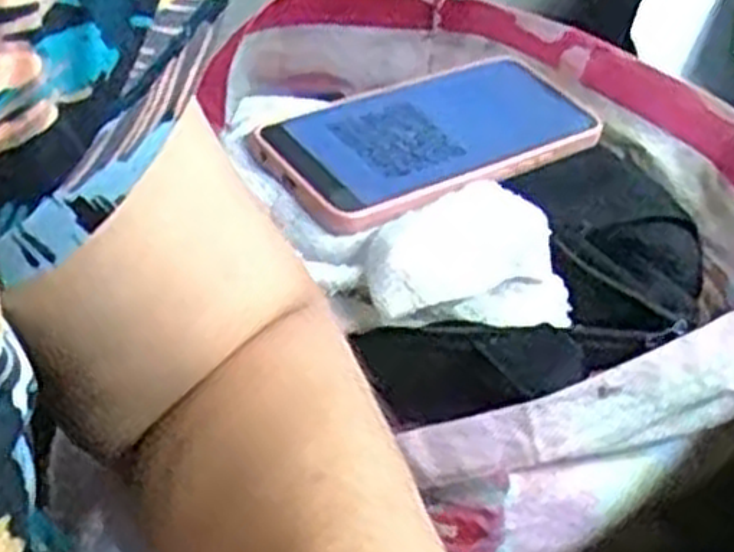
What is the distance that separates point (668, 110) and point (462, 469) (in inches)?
10.79

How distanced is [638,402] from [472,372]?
0.068 m

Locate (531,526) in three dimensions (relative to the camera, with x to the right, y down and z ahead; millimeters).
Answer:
(66, 101, 416)

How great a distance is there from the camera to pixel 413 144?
1.618 ft

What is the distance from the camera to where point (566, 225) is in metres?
0.460

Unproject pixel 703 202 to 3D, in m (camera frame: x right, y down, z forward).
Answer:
(0.179, -0.039, 0.549)

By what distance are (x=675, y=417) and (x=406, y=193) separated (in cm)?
15.0

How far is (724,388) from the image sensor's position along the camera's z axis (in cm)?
42.8

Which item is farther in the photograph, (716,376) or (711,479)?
(711,479)

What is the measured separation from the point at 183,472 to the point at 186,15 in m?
0.126

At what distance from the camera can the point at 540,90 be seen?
0.553 meters

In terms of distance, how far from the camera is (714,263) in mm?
536

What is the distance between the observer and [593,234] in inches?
17.60

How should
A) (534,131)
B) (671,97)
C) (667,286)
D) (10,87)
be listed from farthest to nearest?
1. (671,97)
2. (534,131)
3. (667,286)
4. (10,87)

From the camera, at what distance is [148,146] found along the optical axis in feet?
0.866

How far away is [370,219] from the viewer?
1.469ft

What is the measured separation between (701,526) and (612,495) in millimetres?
56

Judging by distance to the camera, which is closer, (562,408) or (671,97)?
(562,408)

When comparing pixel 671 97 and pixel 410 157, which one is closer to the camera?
pixel 410 157

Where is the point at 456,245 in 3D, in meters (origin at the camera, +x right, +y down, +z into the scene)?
(0.038, -0.013, 0.434)

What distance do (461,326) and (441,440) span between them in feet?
0.157

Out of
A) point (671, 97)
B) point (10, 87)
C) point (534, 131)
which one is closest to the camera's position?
point (10, 87)

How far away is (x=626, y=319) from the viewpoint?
0.426 m
